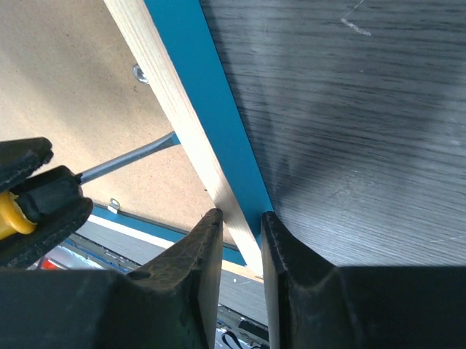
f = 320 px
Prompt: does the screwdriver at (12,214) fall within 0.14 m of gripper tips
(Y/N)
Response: Y

